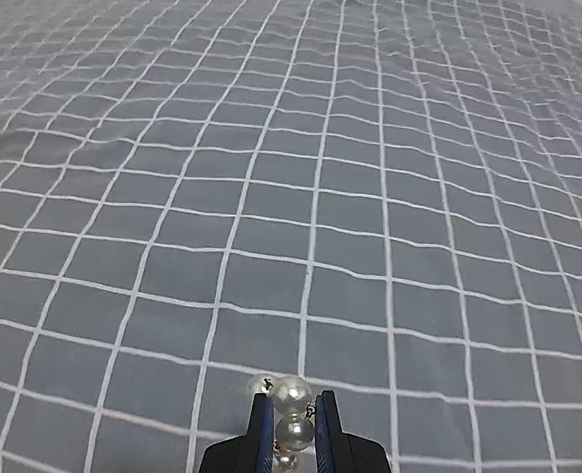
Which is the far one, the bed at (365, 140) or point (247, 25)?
Point (247, 25)
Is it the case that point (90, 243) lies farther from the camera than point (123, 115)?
No
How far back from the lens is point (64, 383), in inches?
Approx. 7.6 inches
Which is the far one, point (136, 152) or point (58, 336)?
Point (136, 152)
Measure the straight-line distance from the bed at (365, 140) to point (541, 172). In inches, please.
Approx. 7.4 inches
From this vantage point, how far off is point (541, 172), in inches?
Approx. 15.2 inches
